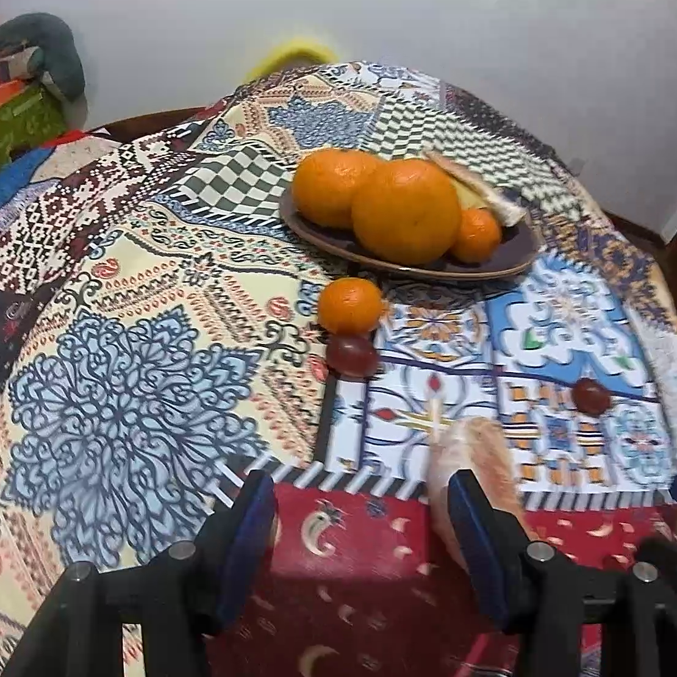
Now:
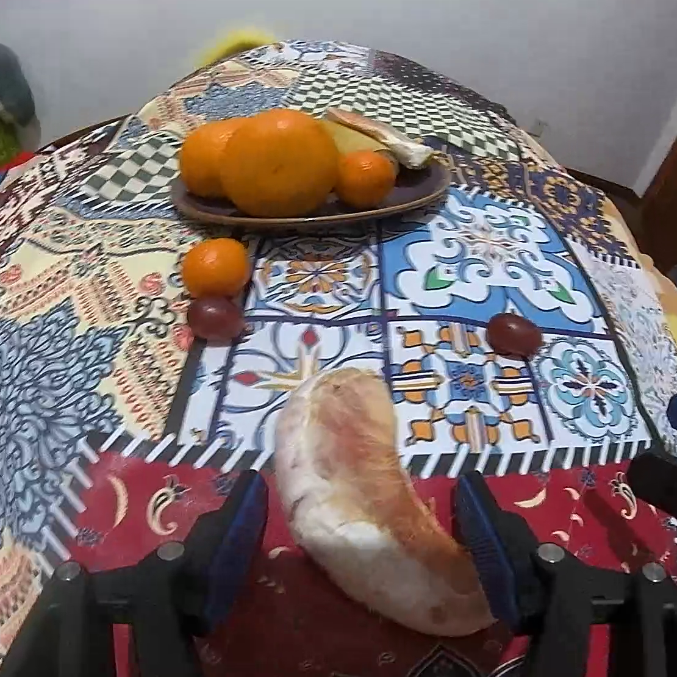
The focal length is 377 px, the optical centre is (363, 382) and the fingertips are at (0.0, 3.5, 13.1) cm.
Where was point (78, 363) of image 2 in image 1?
[204, 380]
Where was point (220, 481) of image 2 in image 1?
[373, 505]
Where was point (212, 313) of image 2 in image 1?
[352, 351]
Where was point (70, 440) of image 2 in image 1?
[207, 461]
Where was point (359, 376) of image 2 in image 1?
[487, 425]
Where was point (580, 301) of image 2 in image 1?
[636, 367]
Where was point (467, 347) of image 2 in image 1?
[557, 404]
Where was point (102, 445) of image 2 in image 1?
[246, 469]
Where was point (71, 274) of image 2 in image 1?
[179, 280]
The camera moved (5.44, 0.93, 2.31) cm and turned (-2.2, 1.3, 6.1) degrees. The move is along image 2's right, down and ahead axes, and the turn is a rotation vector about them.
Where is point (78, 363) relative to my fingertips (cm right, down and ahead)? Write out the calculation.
Same point in image 1: (204, 380)
Lens distortion: too large to triangulate
Estimated depth ~ 13.5 cm
Right of the camera ~ -13.0 cm
Down from the camera ~ -0.9 cm
From the fingertips = (right, down, depth) - fingertips = (-13.0, -0.9, 13.5) - (0.0, 3.5, 13.1) = (-13.0, -4.4, 0.4) cm
Between the fingers? no
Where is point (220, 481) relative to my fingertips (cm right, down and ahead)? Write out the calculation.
Same point in image 1: (373, 505)
Lens distortion: too large to triangulate
Estimated depth ~ 11.9 cm
Right of the camera ~ -4.9 cm
Down from the camera ~ 3.4 cm
From the fingertips = (right, down, depth) - fingertips = (-4.9, 3.4, 11.9) - (0.0, 3.5, 13.1) = (-4.9, -0.1, -1.2) cm
Between the fingers? maybe
